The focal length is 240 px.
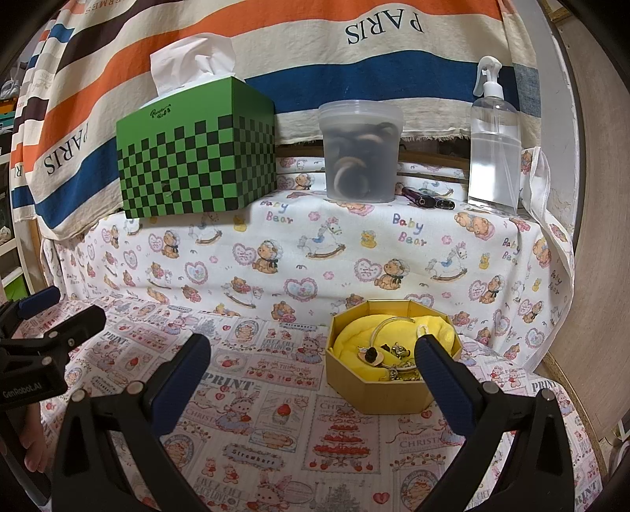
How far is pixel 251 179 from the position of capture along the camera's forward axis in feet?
0.762

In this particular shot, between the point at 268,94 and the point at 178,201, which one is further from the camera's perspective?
the point at 268,94

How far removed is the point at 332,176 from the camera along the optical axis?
0.768 ft

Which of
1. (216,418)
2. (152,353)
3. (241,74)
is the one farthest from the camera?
(241,74)

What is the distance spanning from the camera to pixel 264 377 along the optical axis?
20.1 cm

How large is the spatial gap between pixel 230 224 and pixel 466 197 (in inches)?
11.82

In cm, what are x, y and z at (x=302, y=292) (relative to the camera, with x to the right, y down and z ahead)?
(-1.1, 2.9, 25.7)

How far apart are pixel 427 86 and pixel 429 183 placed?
13.3cm

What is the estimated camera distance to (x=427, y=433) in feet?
0.438

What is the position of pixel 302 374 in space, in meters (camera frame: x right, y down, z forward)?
(-0.010, 0.100, 0.207)

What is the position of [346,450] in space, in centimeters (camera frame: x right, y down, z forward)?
(2.4, 13.0, 13.3)

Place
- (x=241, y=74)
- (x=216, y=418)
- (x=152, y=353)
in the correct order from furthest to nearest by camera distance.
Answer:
1. (x=241, y=74)
2. (x=152, y=353)
3. (x=216, y=418)

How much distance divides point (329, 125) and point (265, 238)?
0.132 metres

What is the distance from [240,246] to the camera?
9.69 inches

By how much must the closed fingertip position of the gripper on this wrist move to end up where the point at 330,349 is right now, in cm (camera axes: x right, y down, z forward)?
(1.3, 3.1, 5.6)

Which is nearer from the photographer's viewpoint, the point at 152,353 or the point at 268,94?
the point at 152,353

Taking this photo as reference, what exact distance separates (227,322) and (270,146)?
0.740ft

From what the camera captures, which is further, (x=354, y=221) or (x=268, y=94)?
(x=268, y=94)

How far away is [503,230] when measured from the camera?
18.9 cm

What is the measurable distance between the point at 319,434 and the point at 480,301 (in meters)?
0.217

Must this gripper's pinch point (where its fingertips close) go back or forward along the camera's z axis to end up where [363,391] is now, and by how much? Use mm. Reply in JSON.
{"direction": "forward", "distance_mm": 24}

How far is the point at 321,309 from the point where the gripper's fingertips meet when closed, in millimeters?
137

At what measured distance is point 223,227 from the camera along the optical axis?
241 millimetres

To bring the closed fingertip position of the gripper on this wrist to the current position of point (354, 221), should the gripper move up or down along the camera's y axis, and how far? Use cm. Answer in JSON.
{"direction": "up", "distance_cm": 7.7}

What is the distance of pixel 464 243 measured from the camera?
0.202m

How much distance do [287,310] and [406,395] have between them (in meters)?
0.165

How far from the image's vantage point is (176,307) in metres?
0.300
